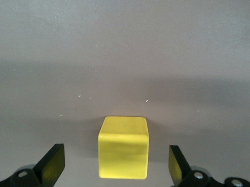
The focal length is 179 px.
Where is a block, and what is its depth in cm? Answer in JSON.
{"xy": [123, 153], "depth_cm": 16.8}
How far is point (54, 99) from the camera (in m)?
0.211
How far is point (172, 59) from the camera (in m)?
0.198
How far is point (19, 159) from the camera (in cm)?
22.8
